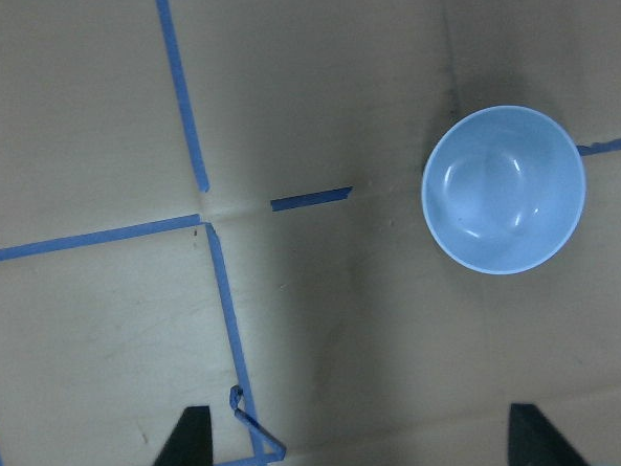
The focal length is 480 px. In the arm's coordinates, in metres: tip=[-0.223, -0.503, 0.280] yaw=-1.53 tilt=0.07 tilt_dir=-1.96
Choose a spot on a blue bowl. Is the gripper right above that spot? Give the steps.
Blue bowl: at (503, 192)
Going straight down, the gripper lands at: (320, 258)
Error right in the picture ≈ 0.164 m
Error up in the picture ≈ 0.056 m
Picture right, in the arm's axes = (cos(yaw), sin(yaw)) = (cos(-1.53), sin(-1.53)) = (0.041, -0.999)
Picture up, in the arm's axes = (-sin(yaw), cos(yaw)) = (0.999, 0.041)
Move = error right × picture right + error up × picture up = 0.164 × (0.041, -0.999) + 0.056 × (0.999, 0.041) = (0.063, -0.162) m
Goal = tip + move = (-0.223, -0.503) + (0.063, -0.162) = (-0.160, -0.665) m
Distance to move = √(0.063² + (-0.162)²) = 0.174 m
Lined up (within 0.02 m)? 0.174 ≥ 0.02, so no
